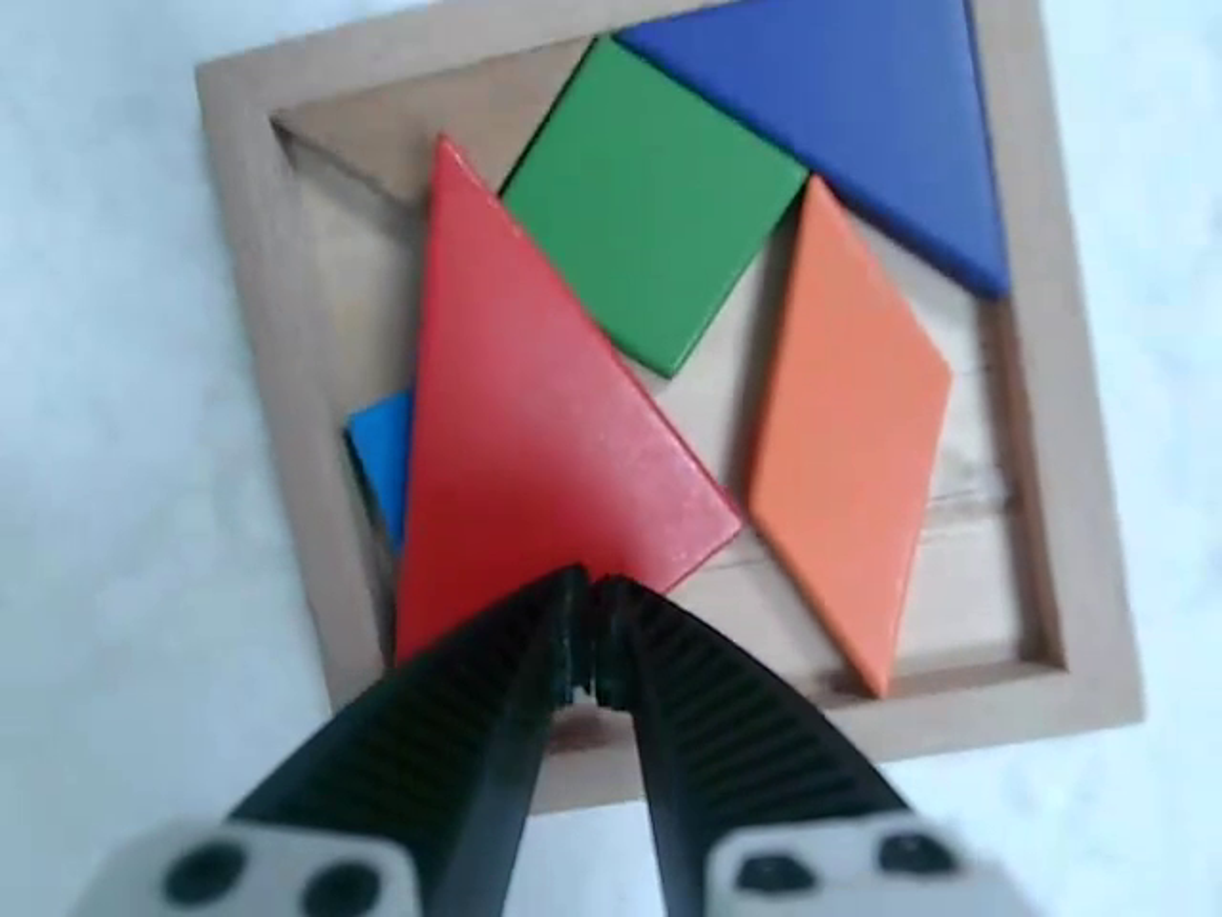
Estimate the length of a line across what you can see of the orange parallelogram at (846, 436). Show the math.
True size ~ 2.8 cm
Endpoints: (754, 417), (937, 456)
Apparent size = sqrt((937 - 754)**2 + (456 - 417)**2) = 187 px
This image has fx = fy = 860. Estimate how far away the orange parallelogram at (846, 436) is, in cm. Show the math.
Distance = focal length * true size / apparent size = 860 * 2.8 / 187 = 12.9 cm
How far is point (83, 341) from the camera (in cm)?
14.6
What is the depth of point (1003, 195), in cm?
12.8
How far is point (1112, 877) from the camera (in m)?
0.141
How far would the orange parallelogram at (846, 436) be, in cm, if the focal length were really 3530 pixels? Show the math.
Distance = focal length * true size / apparent size = 3530 * 2.8 / 187 = 52.9 cm
